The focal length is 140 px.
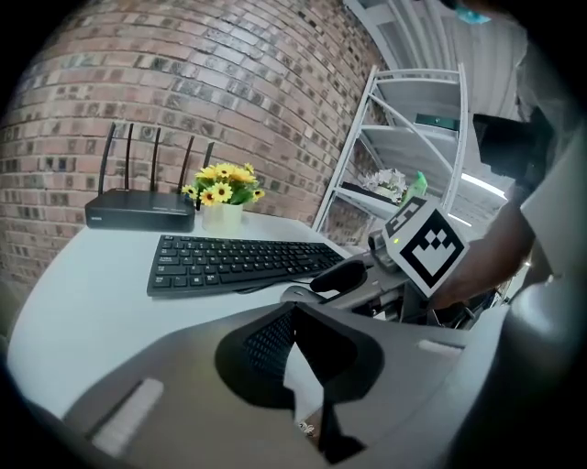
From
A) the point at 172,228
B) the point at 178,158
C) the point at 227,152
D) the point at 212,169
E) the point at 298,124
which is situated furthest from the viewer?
the point at 298,124

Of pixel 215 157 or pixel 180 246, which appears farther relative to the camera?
pixel 215 157

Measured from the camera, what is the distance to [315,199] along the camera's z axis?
2.670 ft

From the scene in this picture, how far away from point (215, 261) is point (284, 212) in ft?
1.84

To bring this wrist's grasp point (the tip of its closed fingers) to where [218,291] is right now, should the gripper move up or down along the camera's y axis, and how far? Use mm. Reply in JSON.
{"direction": "down", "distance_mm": 20}

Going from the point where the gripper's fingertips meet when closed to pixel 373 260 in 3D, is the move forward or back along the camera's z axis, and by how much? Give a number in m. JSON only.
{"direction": "forward", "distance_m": 0.055}

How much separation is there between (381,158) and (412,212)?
1195 millimetres

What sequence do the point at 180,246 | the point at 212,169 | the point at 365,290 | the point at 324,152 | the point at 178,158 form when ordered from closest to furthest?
the point at 365,290
the point at 180,246
the point at 212,169
the point at 178,158
the point at 324,152

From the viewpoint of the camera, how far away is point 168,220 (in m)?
0.23

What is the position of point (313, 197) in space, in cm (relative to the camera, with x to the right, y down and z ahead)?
(12.0, -21.6, 79.3)

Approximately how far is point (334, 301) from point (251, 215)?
19.59 inches

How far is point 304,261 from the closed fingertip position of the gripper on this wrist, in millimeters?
182

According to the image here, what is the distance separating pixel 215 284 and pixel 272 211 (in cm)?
54.8

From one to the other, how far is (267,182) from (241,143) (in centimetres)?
19.6

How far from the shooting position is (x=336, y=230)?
1109mm

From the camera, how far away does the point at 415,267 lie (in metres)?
0.09

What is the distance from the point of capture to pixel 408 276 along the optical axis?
0.329ft

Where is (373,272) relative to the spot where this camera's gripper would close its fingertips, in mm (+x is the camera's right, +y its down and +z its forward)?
(85, -9, 33)

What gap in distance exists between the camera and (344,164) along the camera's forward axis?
2.389ft

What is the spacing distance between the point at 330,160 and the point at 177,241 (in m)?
0.82

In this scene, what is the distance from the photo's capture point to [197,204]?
0.33 m

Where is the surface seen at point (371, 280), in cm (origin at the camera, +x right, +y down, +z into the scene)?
(8.5, 5.1, 13.4)

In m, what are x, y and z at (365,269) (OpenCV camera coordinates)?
(0.098, 0.048, 0.171)

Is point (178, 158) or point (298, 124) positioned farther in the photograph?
point (298, 124)

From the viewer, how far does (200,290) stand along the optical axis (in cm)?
13.9

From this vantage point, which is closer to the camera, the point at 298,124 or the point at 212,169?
the point at 212,169

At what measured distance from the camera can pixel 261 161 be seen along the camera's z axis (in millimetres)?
530
